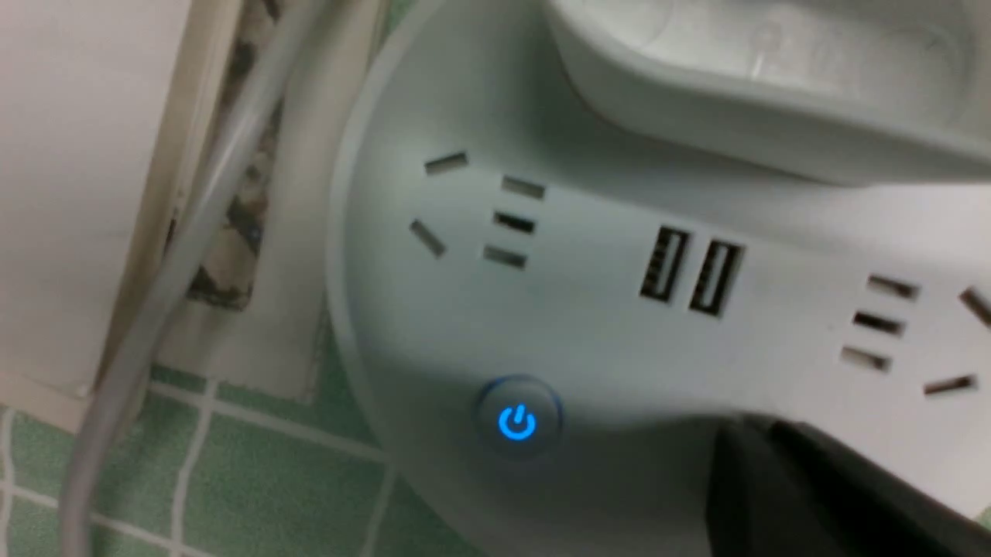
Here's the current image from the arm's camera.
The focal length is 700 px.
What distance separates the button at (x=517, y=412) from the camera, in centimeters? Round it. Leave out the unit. 13
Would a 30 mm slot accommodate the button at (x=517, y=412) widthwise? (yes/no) yes
